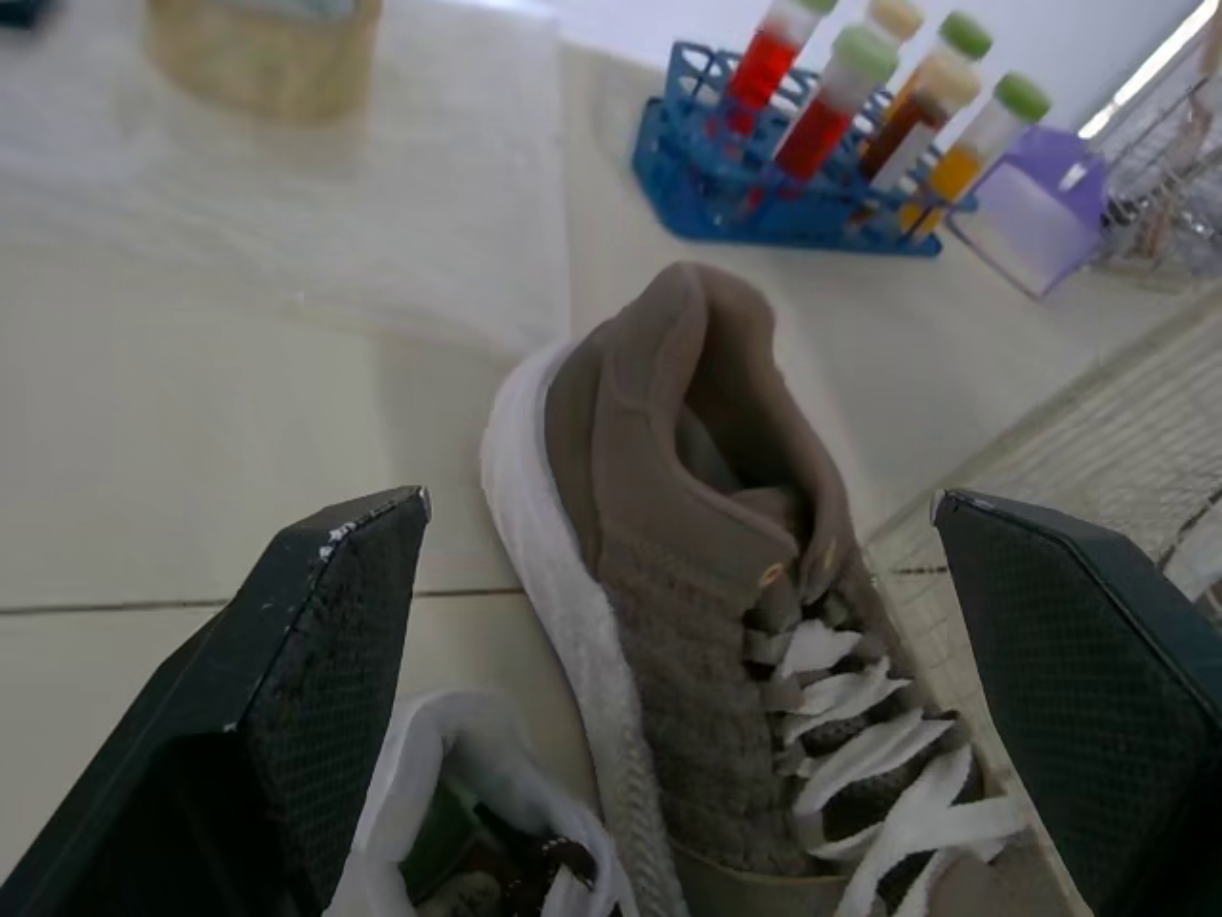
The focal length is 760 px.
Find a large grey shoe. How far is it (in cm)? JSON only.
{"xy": [783, 778], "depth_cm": 18.2}
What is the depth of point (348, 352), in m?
0.294
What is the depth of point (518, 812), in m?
0.169
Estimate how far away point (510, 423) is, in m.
0.246
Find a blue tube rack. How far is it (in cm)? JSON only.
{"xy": [711, 180], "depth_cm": 44.5}
